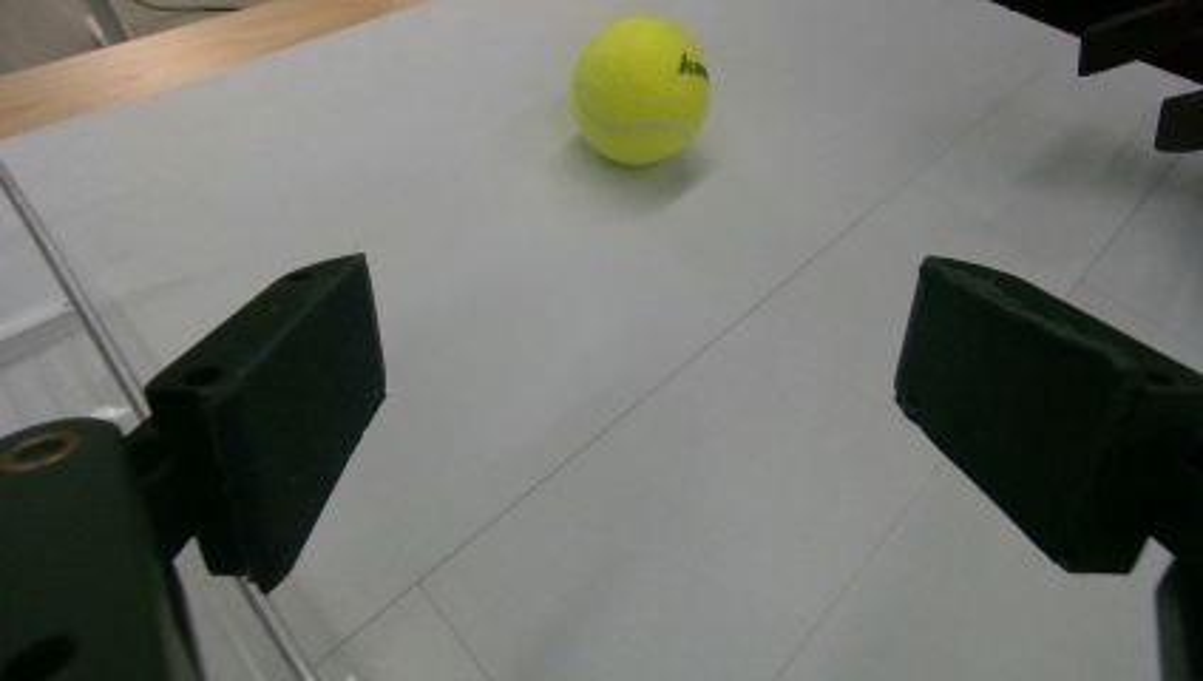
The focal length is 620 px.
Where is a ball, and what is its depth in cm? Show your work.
Location: (642, 89)
Endpoints: (571, 90), (710, 90)
Size in the image = 710 - 571 = 139 px
Physical size ≈ 6.3 cm
Distance from the camera = focal length · physical size / size in the image = 620 · 6.3 / 139 = 28.1 cm
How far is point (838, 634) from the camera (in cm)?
18.8
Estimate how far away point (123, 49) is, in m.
0.38
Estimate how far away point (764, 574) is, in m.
0.20
